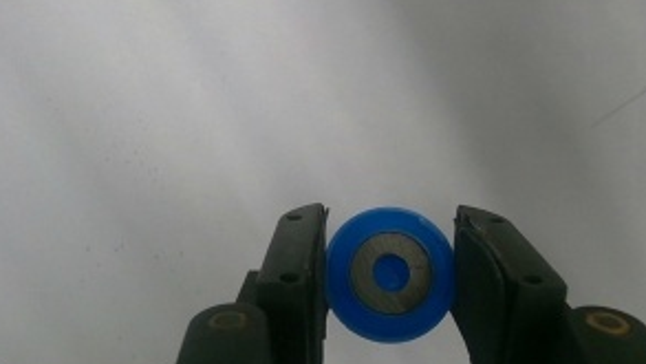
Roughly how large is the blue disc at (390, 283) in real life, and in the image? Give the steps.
Physical size ~ 2.5 cm
Opposite edges: (390, 208), (390, 340)
Size in the image = 340 - 208 = 132 px
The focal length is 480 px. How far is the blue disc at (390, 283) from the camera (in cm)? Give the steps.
Distance from the camera = focal length * physical size / size in the image = 480 * 2.5 / 132 = 9.1 cm
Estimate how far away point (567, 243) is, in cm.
16.0
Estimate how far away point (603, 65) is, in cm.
15.0
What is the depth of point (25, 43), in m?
0.146
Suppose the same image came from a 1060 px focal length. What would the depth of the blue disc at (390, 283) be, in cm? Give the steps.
Distance from the camera = focal length * physical size / size in the image = 1060 * 2.5 / 132 = 20.1 cm
